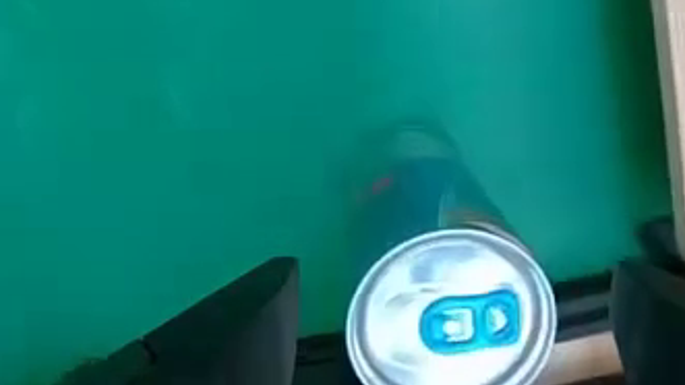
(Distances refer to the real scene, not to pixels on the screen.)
The distance of the spot at (x=582, y=58) from the spot at (x=239, y=81) is about 14.0 centimetres.
The distance from the camera to the spot at (x=48, y=203) comes out to 28.7 centimetres.
The photo places the spot at (x=85, y=210) at a depth of 28.7 centimetres.
From the viewpoint of this photo, the spot at (x=528, y=30) is 26.7 centimetres away.
The camera is separated from the spot at (x=443, y=274) by 16.5 centimetres.
The spot at (x=239, y=81) is at a depth of 27.3 centimetres.
The spot at (x=551, y=90) has a depth from the camera of 27.4 centimetres.
The spot at (x=582, y=58) has a depth from the camera of 27.0 centimetres.
